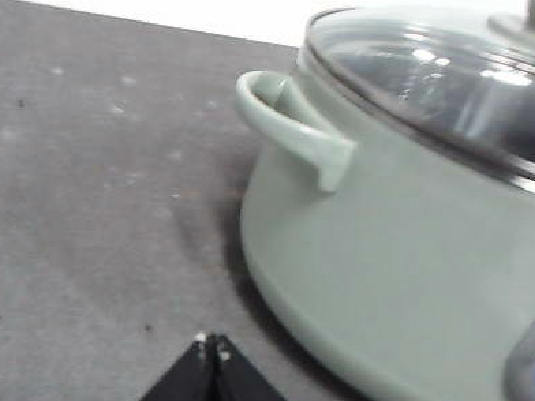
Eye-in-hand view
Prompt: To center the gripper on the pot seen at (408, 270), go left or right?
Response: right

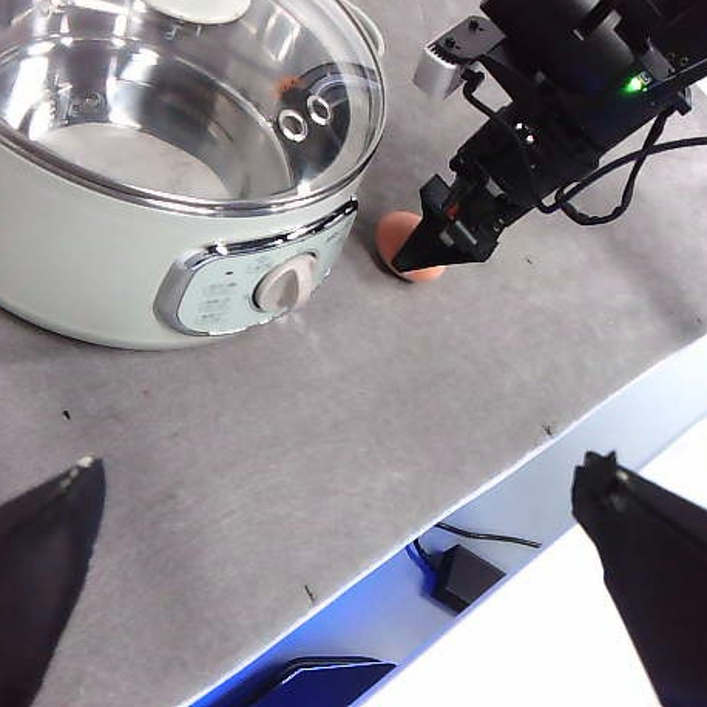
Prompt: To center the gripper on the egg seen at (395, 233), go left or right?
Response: right

